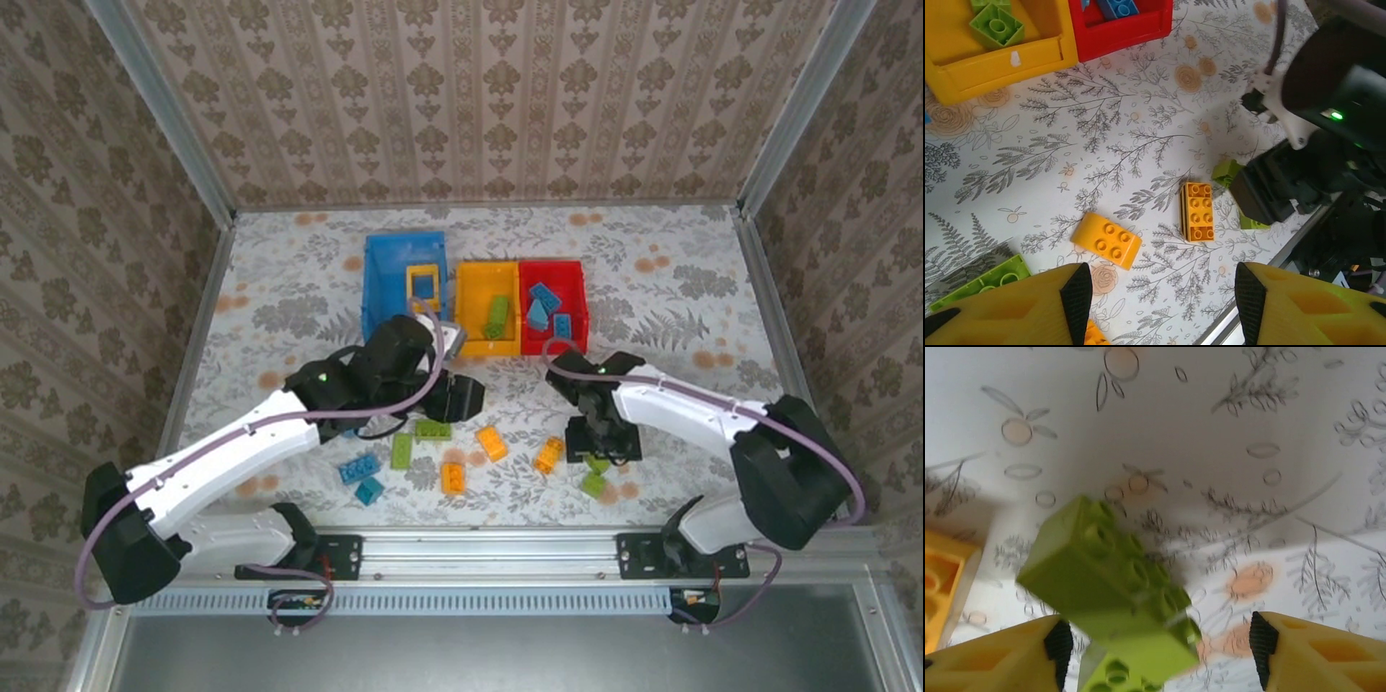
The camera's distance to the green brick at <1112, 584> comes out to 7cm.
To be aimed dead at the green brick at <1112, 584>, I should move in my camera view up.
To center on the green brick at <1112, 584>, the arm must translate left.
